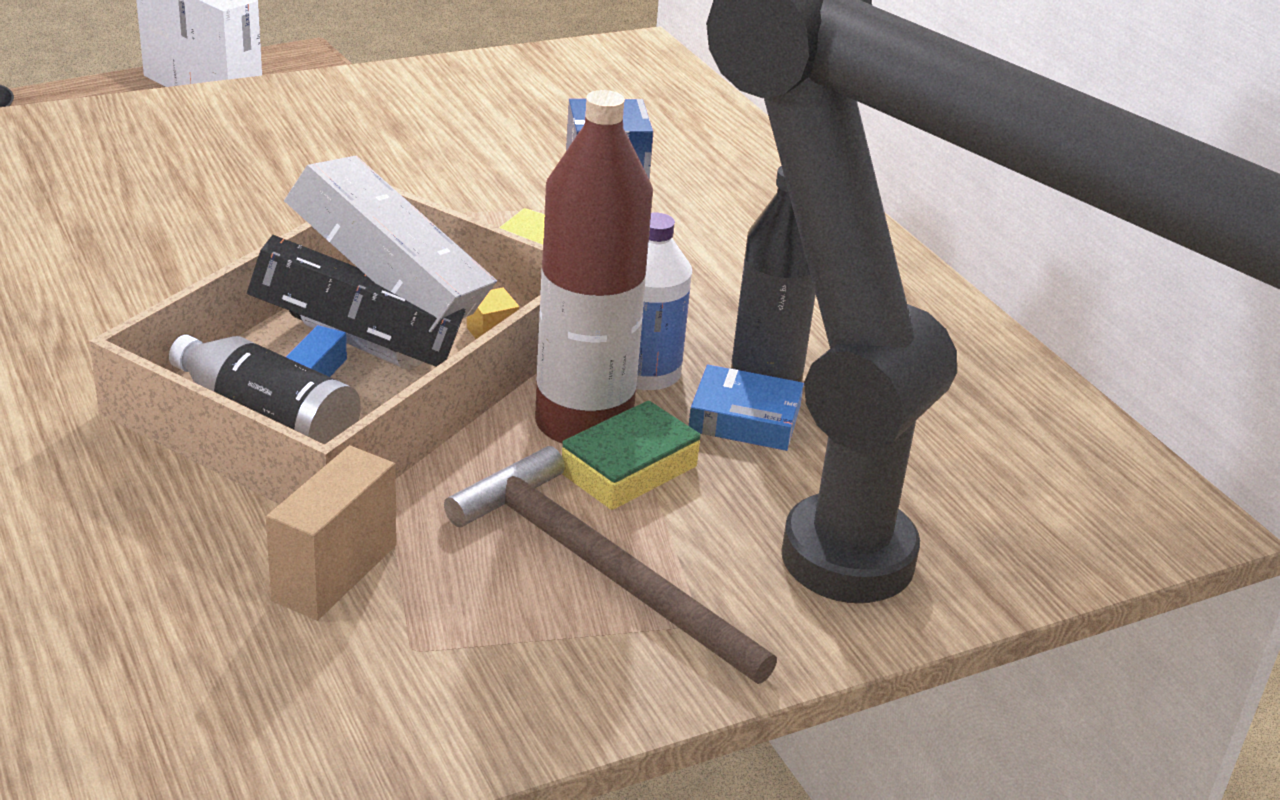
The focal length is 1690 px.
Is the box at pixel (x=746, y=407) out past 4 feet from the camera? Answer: Yes.
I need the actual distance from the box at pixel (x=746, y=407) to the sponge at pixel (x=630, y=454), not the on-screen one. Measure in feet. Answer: Approximately 0.5 feet.
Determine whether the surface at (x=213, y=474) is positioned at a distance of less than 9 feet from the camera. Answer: Yes.
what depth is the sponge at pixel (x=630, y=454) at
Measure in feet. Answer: Approximately 4.6 feet.
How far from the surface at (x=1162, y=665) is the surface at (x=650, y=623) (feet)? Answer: Approximately 1.9 feet.
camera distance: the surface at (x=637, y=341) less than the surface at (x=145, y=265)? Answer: Yes.
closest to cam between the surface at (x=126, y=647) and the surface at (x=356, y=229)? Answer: The surface at (x=126, y=647).
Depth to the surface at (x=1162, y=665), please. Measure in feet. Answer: Approximately 5.3 feet.
